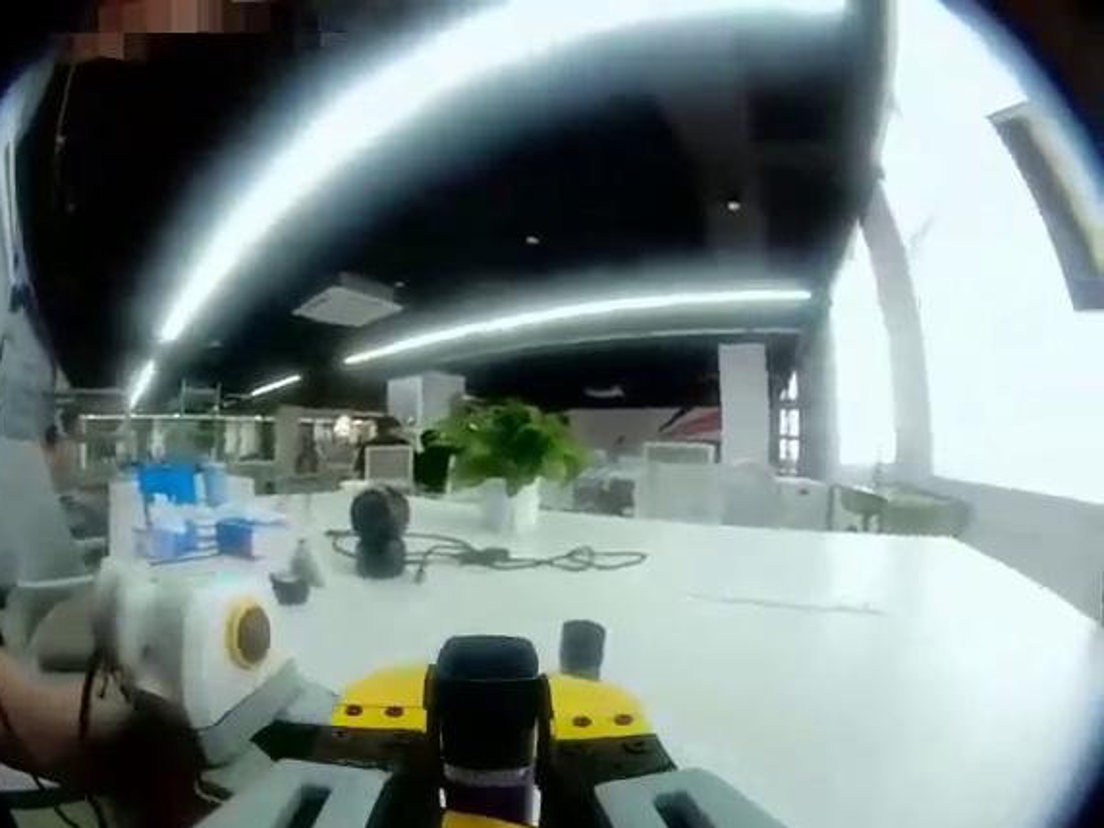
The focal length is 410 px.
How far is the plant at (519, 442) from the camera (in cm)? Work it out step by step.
Actual span ≈ 27.3 cm
Endpoints: (454, 458), (570, 430)
Span in pixels = √((570 - 454)² + (458 - 430)²) = 119 px
Depth = focal length · actual span / span in pixels = 410 · 27.3 / 119 = 94.1 cm
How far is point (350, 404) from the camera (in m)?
4.88
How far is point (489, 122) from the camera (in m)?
1.50
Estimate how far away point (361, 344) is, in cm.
465.0
